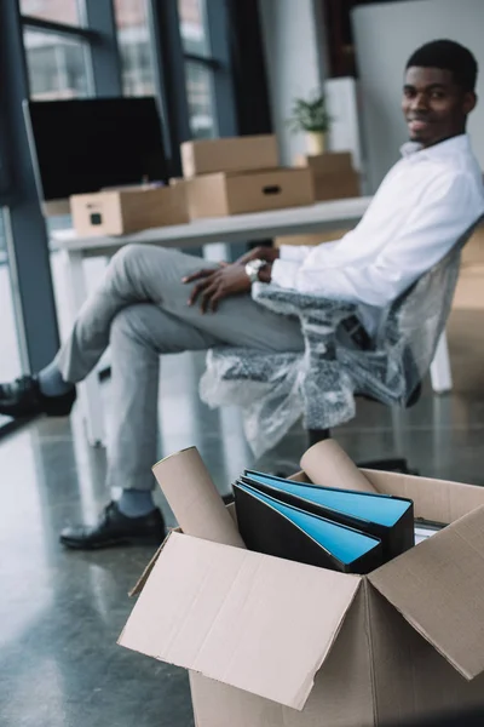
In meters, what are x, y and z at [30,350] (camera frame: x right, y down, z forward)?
(-0.93, -0.06, 4.59)

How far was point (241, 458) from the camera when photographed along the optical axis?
133 inches

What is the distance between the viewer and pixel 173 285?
2.62 m

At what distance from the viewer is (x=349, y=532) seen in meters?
1.38

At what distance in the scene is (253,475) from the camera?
1.57 meters

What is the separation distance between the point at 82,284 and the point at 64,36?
2.02 meters

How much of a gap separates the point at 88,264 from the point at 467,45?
2954 millimetres

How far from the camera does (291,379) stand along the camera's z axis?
2584 mm

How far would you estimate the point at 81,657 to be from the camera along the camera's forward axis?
80.9 inches

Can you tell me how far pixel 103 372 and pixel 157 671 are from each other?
11.1ft

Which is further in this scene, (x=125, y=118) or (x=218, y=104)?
(x=218, y=104)

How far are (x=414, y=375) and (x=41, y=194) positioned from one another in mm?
1608

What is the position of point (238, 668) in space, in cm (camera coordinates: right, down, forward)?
(0, 37, 128)

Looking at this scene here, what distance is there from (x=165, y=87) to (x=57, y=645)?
472 cm

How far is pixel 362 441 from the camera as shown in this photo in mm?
3525

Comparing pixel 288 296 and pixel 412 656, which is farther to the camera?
pixel 288 296

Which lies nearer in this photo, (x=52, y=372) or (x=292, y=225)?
(x=52, y=372)

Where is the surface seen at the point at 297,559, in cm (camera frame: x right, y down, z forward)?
(7, 26, 141)

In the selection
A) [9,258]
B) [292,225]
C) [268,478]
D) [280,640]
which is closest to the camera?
[280,640]

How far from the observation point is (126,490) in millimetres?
2627

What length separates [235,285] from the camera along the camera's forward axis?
260cm

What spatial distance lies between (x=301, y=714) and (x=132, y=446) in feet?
4.31

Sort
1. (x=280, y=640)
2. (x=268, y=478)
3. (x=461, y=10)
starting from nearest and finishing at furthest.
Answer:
(x=280, y=640) < (x=268, y=478) < (x=461, y=10)
